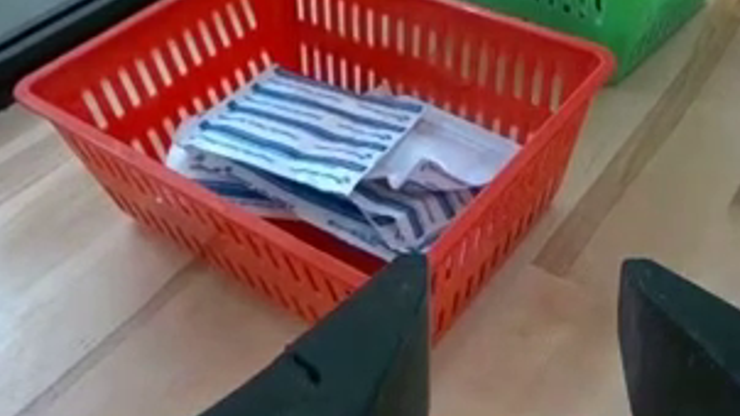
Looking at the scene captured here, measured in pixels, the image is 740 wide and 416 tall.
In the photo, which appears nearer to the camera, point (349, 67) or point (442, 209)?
point (442, 209)

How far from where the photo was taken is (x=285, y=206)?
0.24m

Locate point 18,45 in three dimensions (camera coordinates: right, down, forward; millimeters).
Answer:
(-147, -69, 347)

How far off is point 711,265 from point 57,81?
216 mm

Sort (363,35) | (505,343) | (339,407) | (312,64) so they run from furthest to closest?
1. (312,64)
2. (363,35)
3. (505,343)
4. (339,407)

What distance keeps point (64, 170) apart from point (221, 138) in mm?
92

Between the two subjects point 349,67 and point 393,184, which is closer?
point 393,184

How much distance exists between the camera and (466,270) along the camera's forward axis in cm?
22.7

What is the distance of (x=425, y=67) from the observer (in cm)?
28.3

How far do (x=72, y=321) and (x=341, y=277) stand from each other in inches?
4.31

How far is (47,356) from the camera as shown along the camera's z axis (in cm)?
25.3

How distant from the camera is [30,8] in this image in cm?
210.1

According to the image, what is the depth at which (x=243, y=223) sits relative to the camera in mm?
211

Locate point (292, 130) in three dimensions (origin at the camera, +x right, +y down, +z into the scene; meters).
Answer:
(-0.024, -0.025, 0.260)

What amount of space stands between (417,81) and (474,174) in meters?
0.06

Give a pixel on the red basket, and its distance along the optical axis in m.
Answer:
(319, 123), 0.264 m

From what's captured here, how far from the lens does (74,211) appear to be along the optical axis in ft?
0.97

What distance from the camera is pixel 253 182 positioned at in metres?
0.25
